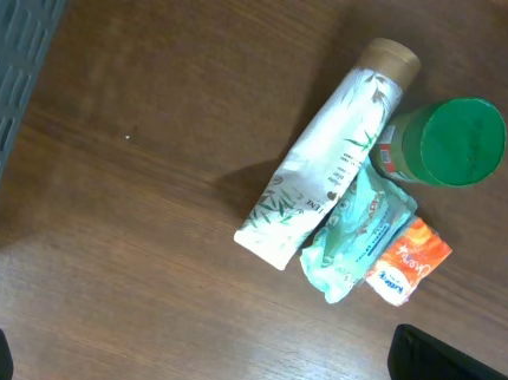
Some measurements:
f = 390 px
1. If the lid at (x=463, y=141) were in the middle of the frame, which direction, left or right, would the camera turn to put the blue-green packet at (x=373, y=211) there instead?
Left
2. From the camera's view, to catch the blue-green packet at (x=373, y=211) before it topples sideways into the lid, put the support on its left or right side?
Right
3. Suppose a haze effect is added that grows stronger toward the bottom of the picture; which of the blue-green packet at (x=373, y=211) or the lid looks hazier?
The blue-green packet
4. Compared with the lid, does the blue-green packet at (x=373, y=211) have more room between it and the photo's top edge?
Yes
